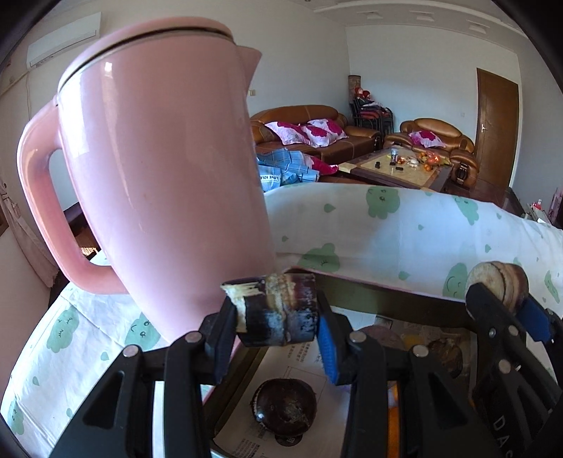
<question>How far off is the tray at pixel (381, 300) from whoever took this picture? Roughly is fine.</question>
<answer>16 centimetres.</answer>
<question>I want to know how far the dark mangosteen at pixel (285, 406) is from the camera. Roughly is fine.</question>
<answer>10 centimetres.</answer>
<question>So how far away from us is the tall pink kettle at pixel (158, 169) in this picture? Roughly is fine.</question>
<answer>8 centimetres.</answer>
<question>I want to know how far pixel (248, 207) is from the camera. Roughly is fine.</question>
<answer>13 centimetres.</answer>
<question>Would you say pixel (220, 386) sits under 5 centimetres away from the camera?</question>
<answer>No.</answer>
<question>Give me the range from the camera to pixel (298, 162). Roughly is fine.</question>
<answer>134 centimetres.</answer>
